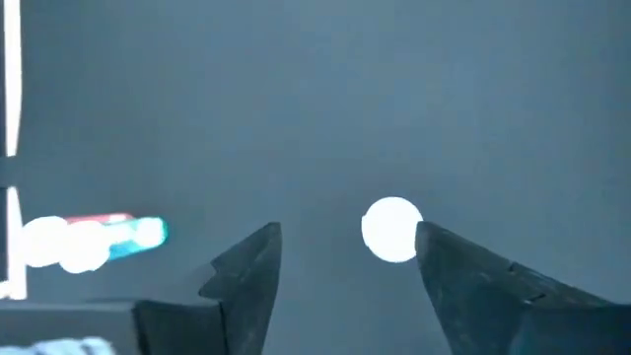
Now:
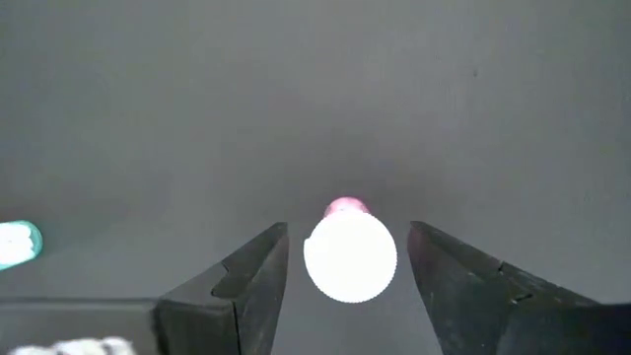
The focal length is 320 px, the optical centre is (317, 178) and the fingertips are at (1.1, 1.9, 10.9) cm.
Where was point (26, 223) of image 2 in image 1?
[159, 219]
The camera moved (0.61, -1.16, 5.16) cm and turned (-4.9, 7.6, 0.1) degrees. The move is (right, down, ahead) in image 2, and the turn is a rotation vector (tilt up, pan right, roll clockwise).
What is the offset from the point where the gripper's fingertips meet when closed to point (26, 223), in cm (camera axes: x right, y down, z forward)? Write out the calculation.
In image 1: (159, 219)
Lens distortion: small
Corrected for the turn = (159, 219) rotated by (4.9, -7.6, -0.1) degrees = (104, 194)
Parallax in x = 104 - 26 = 78 px
Pixels from centre = 104 - 317 = -213 px
Depth = (focal length × move right - pixels from centre × move ahead) / parallax = (320 × 0.61 - (-213) × 5.16) / 78 = (195.2 - (-1099.08)) / 78 = 1294.28 / 78 = 16.6 cm
Right of the camera ≈ -15.3 cm
Down from the camera ≈ 2.3 cm
From the fingertips = (right, down, depth) - fingertips = (-15.3, 2.3, 16.6) - (1.1, 1.9, 10.9) = (-16.4, 0.4, 5.7) cm
Between the fingers? no
